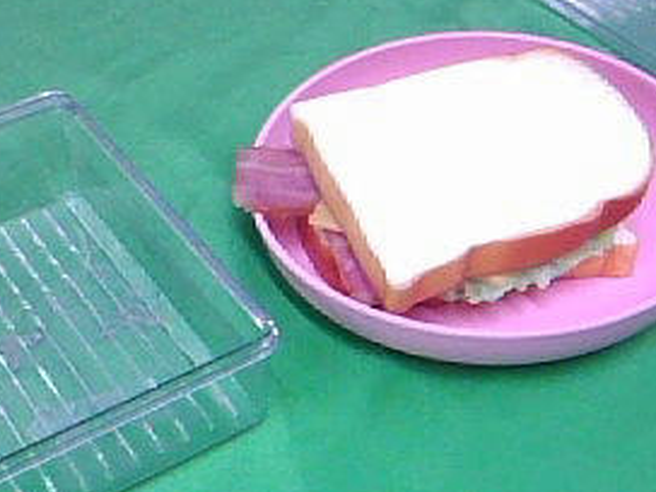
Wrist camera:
<question>Is the white bread slice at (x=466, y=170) wider than what fits between fingers that open to 30 centimeters?
Options: Yes | No</question>
<answer>No</answer>
<question>which way would the white bread slice have to go, left or right, to be in the middle of the frame horizontally?
Options: left | right</question>
<answer>left</answer>
